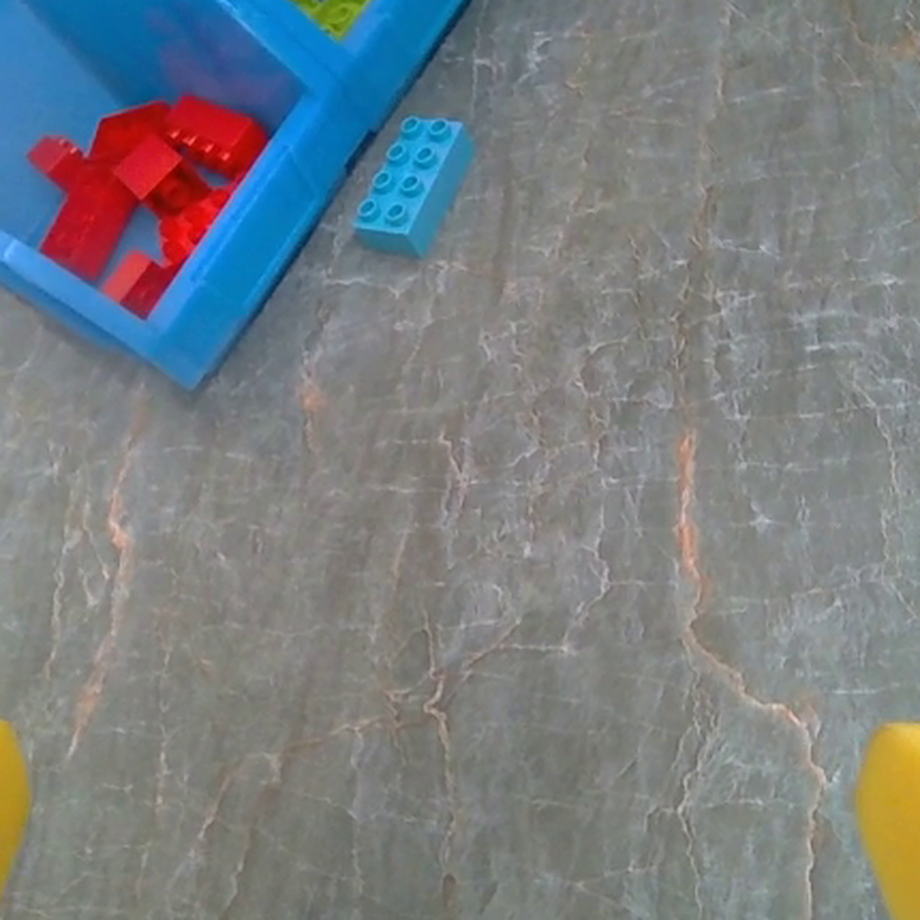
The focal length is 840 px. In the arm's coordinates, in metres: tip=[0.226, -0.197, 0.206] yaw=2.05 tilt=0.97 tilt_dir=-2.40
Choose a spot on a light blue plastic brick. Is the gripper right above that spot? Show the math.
Light blue plastic brick: pixel (426, 163)
Going straight down, the gripper lands at: (676, 828)
Offset right in the image ≈ -0.071 m
Offset up in the image ≈ 0.277 m
Image right, in the arm's axes = (cos(yaw), sin(yaw)) = (cos(2.05), sin(2.05)) = (-0.461, 0.887)
Image up, in the arm's axes = (-sin(yaw), cos(yaw)) = (-0.887, -0.461)
Move = offset right * image right + offset up * image up = -0.071 * (-0.461, 0.887) + 0.277 * (-0.887, -0.461) = (-0.213, -0.191) m
New position = tip + move = (0.226, -0.197) + (-0.213, -0.191) = (0.013, -0.388) m
Distance to move = sqrt((-0.213)^2 + (-0.191)^2) = 0.286 m
Lined up (within 0.02 m)? 0.286 >= 0.02, so no
